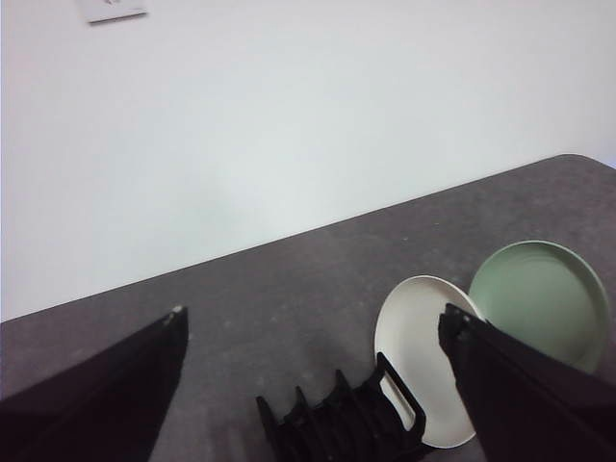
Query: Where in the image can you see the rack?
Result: x=342, y=423
